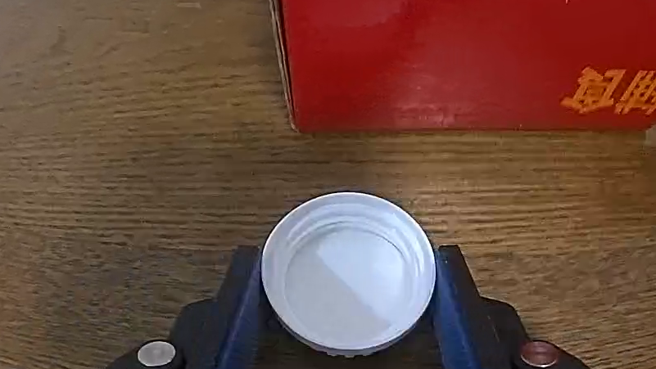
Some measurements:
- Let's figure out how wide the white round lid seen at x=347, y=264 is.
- Approximately 0.039 m.
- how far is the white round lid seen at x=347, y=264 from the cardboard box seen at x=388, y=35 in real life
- Approximately 0.058 m.
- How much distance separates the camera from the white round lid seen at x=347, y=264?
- Approximately 0.113 m.
